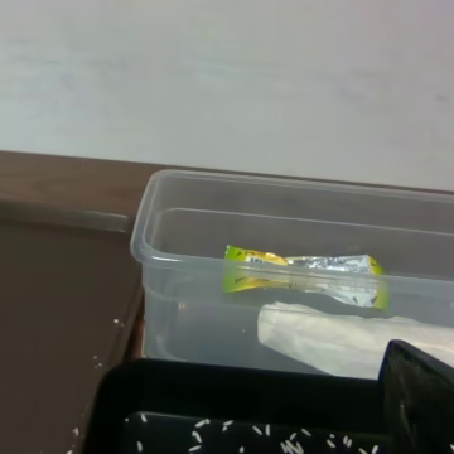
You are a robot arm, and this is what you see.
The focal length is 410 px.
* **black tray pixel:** (252, 384)
